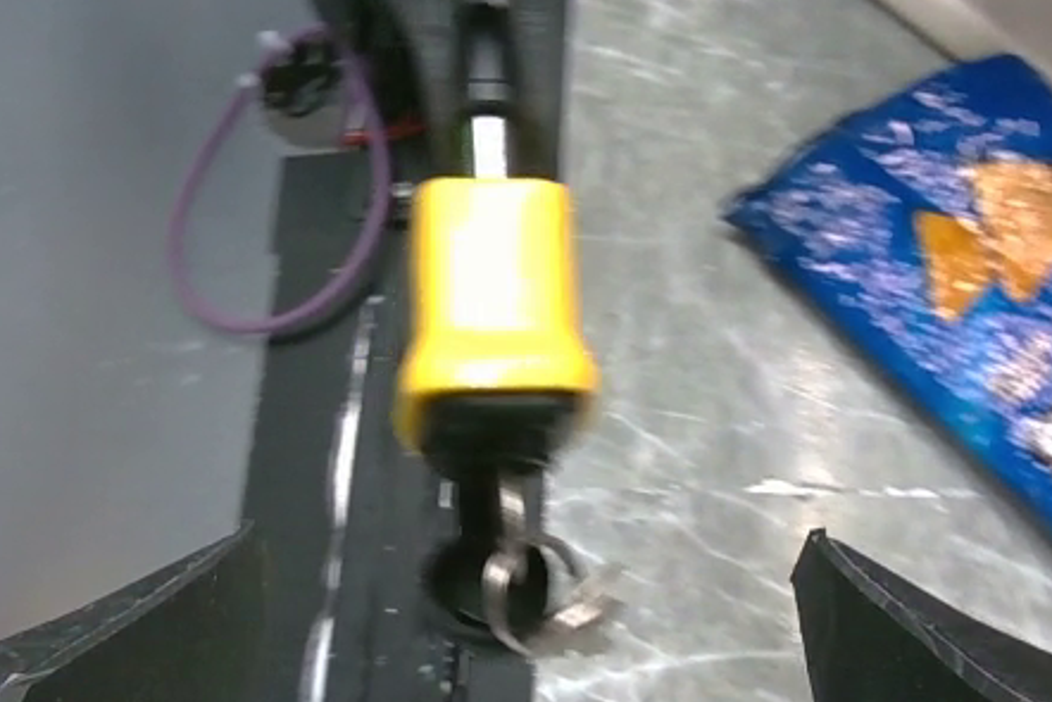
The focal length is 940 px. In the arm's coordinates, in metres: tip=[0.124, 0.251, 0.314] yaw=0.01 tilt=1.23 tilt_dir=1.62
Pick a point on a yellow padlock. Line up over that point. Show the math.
Yellow padlock: at (501, 372)
Going straight down, the gripper lands at: (529, 560)
Offset right in the picture ≈ -0.001 m
Offset up in the picture ≈ 0.020 m
Picture right, in the arm's axes = (cos(yaw), sin(yaw)) = (cos(0.01), sin(0.01)) = (1.000, 0.010)
Picture up, in the arm's axes = (-sin(yaw), cos(yaw)) = (-0.010, 1.000)
Move = offset right × picture right + offset up × picture up = -0.001 × (1.000, 0.010) + 0.020 × (-0.010, 1.000) = (-0.001, 0.020) m
New position = tip + move = (0.124, 0.251) + (-0.001, 0.020) = (0.123, 0.271) m
Length of the move = √((-0.001)² + 0.020²) = 0.02002 m
Lined up before moving (within 0.02 m)? 0.02002 ≥ 0.02, so no
